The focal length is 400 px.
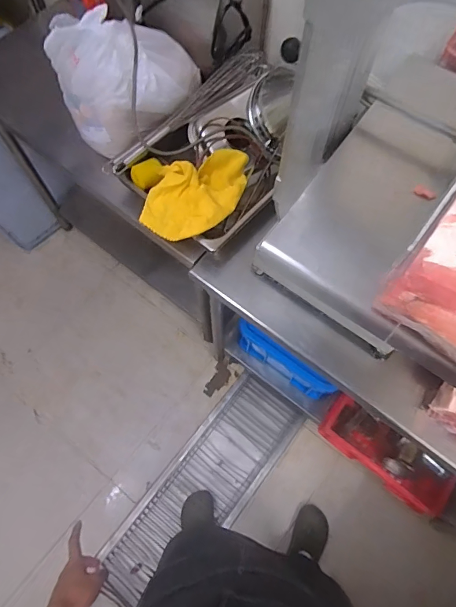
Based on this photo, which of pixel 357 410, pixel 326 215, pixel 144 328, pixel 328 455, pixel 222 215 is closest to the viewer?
pixel 326 215

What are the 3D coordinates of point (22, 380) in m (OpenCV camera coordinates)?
(-0.880, 0.331, 1.706)

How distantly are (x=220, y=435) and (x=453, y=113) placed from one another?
1387 millimetres

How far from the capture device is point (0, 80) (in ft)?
4.247

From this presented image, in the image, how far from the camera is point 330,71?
44.8 cm

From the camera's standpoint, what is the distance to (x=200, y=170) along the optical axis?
913mm

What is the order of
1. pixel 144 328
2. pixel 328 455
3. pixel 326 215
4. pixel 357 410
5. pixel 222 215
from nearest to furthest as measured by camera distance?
pixel 326 215, pixel 222 215, pixel 357 410, pixel 328 455, pixel 144 328

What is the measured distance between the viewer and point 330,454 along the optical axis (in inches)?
60.48

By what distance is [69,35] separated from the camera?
2.672ft

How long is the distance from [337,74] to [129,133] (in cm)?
61.6

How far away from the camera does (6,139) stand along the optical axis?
1.473 metres

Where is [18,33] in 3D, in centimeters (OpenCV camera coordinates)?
(-65.6, -84.4, 124.4)

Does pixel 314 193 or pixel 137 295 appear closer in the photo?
pixel 314 193

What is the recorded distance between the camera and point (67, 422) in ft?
5.429

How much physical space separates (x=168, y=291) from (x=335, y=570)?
124.7 cm

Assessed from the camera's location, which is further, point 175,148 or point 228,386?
point 228,386

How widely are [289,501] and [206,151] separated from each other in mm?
1293

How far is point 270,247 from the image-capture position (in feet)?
1.674

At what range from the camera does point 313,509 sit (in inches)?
58.26

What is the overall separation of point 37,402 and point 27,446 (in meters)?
0.175

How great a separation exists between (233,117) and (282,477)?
1295mm

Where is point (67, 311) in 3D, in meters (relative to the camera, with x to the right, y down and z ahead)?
(-0.743, 0.039, 1.847)

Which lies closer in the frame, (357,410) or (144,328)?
(357,410)
